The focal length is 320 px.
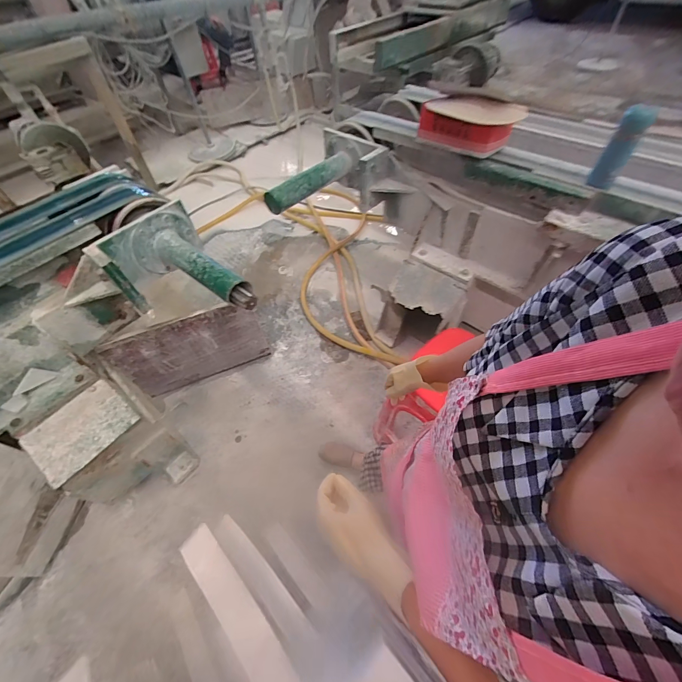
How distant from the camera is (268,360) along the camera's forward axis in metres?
1.547

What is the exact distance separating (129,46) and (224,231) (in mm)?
1063

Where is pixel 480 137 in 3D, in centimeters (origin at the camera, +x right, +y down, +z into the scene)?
(45.2, -66.4, 99.6)

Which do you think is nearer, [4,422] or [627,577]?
[627,577]

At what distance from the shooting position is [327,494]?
0.442m

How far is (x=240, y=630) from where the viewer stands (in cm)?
33.8

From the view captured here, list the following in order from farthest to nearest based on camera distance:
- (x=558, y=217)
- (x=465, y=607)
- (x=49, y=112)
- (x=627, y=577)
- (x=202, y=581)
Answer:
(x=49, y=112) > (x=558, y=217) > (x=202, y=581) > (x=465, y=607) > (x=627, y=577)

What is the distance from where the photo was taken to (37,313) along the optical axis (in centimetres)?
93.7

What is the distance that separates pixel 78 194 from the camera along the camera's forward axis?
3.571 ft

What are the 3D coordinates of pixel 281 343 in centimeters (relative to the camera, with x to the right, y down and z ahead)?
(-30.6, 0.7, 161.5)

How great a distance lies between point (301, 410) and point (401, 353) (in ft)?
1.736

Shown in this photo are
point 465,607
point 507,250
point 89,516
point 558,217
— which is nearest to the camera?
point 465,607

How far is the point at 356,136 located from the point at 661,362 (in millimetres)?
1396

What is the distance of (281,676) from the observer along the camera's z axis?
1.033 ft

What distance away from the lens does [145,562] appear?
43.89 inches

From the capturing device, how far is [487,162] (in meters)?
1.002

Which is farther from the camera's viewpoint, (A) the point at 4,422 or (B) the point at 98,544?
(B) the point at 98,544

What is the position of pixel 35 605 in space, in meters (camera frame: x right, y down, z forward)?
(-0.997, 0.858, 1.067)

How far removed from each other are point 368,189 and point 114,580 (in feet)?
5.524

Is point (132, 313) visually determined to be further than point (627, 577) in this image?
Yes

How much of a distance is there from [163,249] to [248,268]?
924mm

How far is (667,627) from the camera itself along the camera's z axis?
0.436ft

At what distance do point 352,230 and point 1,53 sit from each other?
1.906 metres
